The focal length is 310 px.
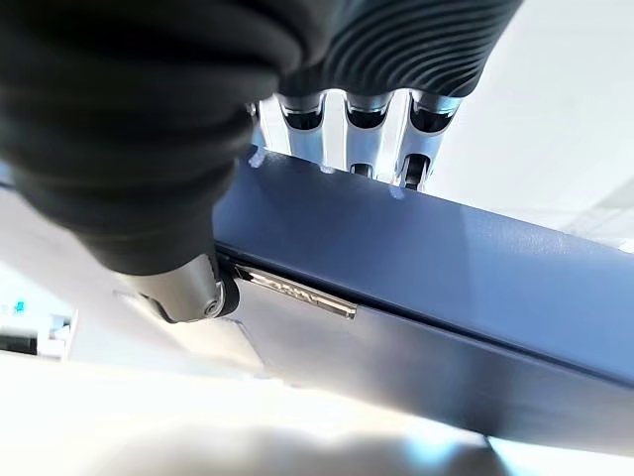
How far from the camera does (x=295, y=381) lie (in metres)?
0.24

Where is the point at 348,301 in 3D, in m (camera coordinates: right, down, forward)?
(0.015, 0.016, 0.100)

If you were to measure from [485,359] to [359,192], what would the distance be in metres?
0.07

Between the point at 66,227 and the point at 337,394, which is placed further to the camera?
the point at 337,394

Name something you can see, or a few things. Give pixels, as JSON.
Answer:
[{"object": "folder", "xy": [446, 288]}]

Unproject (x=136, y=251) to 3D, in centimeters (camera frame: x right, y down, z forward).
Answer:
(-3.6, 0.0, 6.8)

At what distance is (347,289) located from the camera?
9.6 cm

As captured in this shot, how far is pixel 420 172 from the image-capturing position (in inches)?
5.51

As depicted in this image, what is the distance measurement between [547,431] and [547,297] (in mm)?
99

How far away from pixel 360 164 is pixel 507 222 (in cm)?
6.3

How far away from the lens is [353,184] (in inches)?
4.52

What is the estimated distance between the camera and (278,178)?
4.53 inches

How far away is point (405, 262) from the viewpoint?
0.10m

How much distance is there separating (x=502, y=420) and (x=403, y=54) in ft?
0.56

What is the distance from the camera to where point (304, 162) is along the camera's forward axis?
12.0cm

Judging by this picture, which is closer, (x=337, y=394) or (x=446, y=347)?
(x=446, y=347)

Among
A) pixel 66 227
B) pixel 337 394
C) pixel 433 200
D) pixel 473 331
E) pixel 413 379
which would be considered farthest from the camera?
pixel 337 394

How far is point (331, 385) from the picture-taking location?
0.22 m
